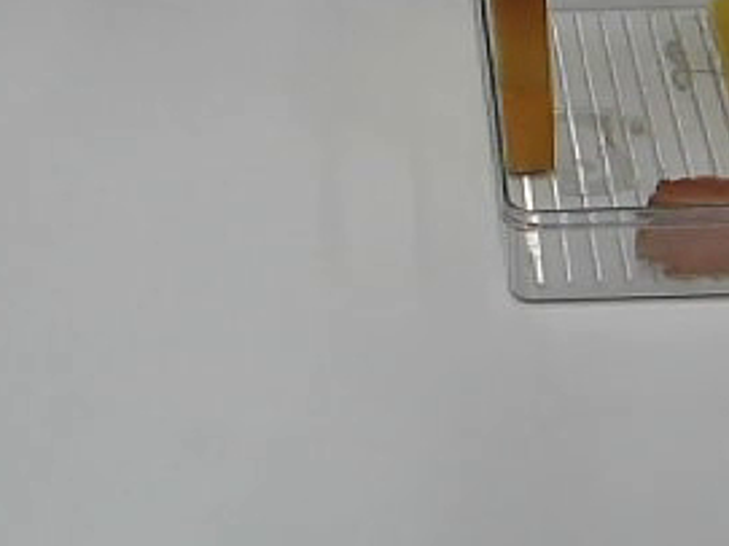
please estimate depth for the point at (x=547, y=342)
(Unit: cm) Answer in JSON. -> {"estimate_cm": 46.7}
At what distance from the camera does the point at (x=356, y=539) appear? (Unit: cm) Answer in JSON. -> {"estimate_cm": 41.4}
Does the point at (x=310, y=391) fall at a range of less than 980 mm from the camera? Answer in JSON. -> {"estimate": true}
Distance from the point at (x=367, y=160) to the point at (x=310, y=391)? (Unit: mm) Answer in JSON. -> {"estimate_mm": 118}
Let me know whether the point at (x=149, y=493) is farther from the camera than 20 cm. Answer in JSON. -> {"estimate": true}
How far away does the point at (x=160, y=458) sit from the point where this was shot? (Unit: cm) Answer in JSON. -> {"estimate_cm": 43.7}
